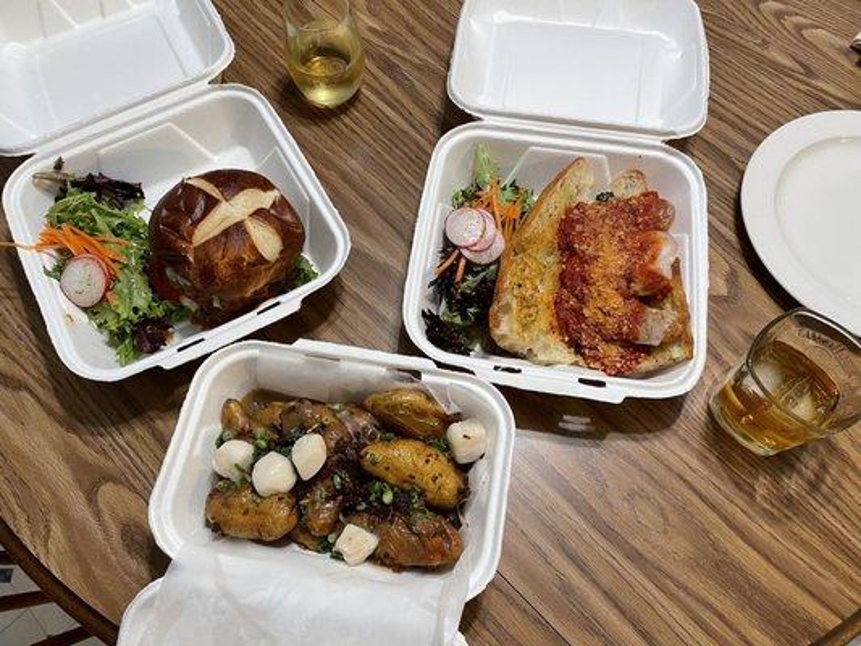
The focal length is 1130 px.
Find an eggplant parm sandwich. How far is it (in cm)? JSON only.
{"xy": [595, 278], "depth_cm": 81.5}
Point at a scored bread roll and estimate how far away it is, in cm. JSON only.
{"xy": [223, 243], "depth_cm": 79.9}
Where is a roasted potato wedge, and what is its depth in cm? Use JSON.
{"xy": [412, 540], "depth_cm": 71.4}
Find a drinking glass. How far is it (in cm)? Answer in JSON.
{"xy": [792, 385], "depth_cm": 78.7}
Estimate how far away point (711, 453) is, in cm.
79.9
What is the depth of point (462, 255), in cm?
83.4
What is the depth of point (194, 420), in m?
0.749
